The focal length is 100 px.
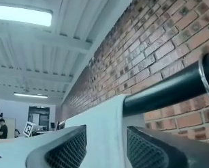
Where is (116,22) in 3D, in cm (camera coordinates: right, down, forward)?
(12.8, -63.4, 95.2)

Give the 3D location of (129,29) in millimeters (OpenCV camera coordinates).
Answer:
(208, -447, 764)

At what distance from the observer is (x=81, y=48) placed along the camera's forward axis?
1.697m

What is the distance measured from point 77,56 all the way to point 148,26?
5.996 feet

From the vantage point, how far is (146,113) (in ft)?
1.870

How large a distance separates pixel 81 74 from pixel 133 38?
4.271ft

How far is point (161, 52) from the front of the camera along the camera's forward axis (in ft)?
1.666

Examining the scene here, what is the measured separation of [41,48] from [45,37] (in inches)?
19.17

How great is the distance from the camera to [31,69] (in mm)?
2426

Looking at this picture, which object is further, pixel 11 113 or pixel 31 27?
pixel 11 113

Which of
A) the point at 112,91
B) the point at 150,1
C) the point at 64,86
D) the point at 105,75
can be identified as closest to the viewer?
the point at 150,1

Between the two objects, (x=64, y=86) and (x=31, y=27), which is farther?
(x=64, y=86)

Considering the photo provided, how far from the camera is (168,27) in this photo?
46.4cm

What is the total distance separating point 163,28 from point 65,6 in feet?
4.189

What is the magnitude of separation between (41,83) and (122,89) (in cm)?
339.0

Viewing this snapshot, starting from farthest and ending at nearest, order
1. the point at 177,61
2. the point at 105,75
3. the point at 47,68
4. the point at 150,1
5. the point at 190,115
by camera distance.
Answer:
the point at 47,68, the point at 105,75, the point at 150,1, the point at 177,61, the point at 190,115

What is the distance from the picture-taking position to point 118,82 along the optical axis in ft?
2.762

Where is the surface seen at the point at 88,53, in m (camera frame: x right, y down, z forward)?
(-0.276, -0.509, 1.674)

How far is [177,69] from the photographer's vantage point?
1.391 ft

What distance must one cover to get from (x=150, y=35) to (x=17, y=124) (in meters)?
6.911

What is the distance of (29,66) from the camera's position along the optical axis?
2.300 m

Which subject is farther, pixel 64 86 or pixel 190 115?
pixel 64 86

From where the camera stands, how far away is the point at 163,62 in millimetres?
495
